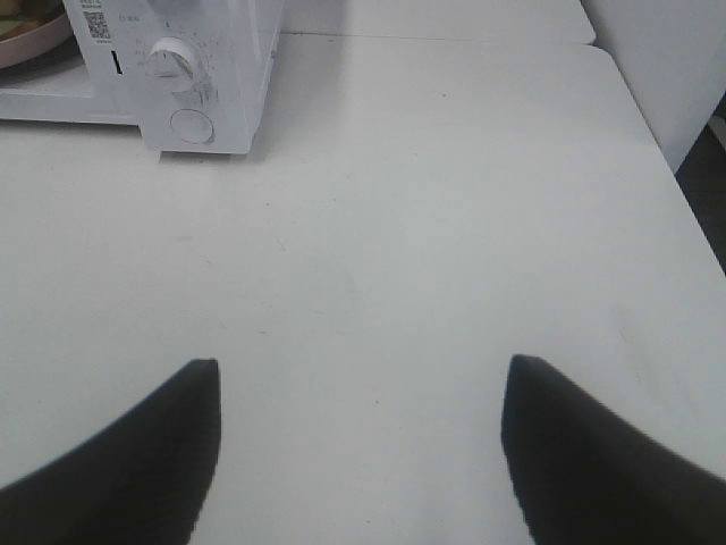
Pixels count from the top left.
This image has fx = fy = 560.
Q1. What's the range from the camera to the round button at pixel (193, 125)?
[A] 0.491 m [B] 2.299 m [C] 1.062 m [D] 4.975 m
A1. A

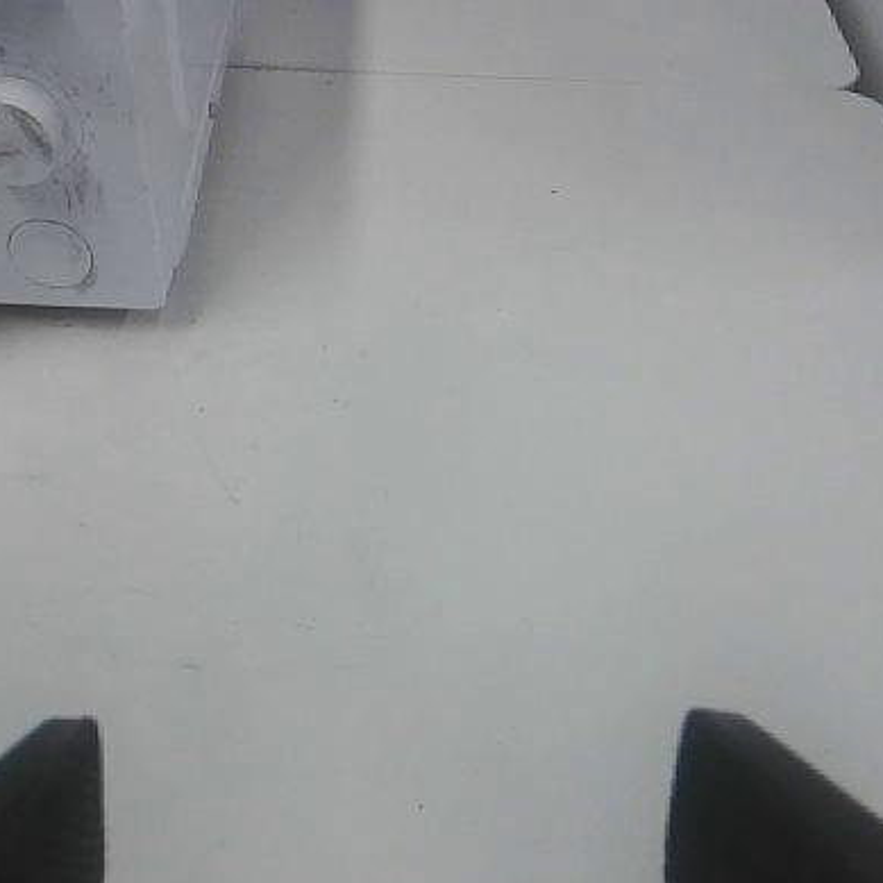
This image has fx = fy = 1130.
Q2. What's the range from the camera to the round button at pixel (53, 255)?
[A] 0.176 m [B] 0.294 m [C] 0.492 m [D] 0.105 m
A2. C

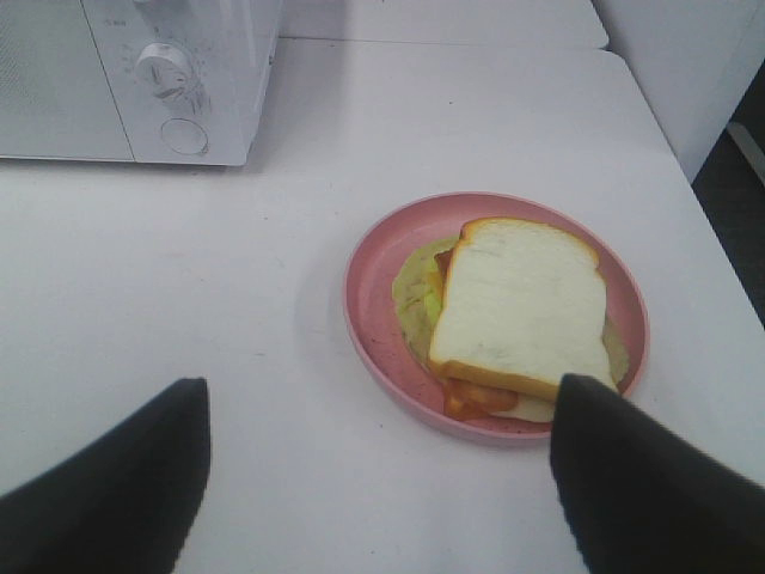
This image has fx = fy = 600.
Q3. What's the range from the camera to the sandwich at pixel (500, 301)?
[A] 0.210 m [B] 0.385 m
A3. B

